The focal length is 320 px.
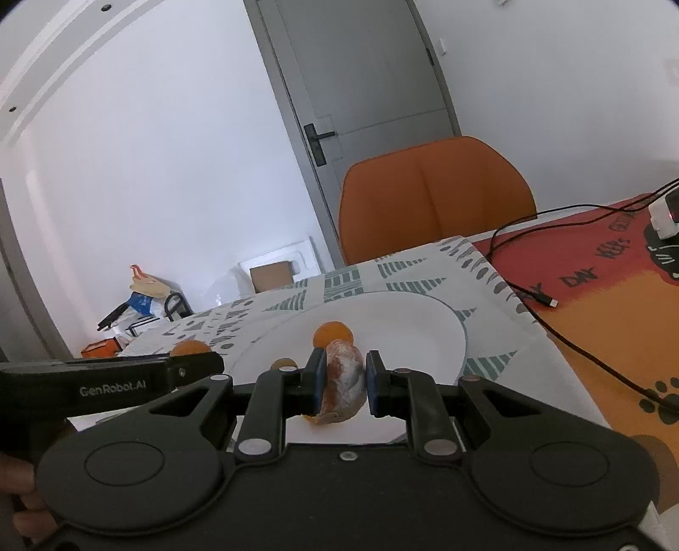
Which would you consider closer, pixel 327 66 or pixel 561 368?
pixel 561 368

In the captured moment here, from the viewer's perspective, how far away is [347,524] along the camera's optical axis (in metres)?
0.038

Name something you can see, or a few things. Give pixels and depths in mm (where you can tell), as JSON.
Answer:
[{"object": "whitish bloom", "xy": [345, 384], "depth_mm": 120}, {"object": "red-orange mat", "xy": [594, 297], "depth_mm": 252}, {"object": "small orange", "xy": [333, 335]}]

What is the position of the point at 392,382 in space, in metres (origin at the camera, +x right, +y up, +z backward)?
(0.014, -0.032, -0.097)

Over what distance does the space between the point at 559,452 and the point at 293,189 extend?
1.725 meters

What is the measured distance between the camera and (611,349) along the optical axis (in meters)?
0.188

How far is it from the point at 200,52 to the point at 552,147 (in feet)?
6.011

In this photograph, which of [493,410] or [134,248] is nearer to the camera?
[493,410]

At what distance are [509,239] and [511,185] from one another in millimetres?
302

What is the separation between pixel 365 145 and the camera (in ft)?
5.109

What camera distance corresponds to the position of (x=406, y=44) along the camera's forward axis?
4.397 feet

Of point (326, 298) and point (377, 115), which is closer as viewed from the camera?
point (326, 298)

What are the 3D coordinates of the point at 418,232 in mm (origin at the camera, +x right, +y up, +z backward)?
(165, 114, -738)

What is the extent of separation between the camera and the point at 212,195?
165.6cm

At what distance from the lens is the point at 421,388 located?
84 mm

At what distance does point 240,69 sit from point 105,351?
7.178ft

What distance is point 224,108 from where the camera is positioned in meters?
1.470

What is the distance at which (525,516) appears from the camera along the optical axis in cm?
3.4
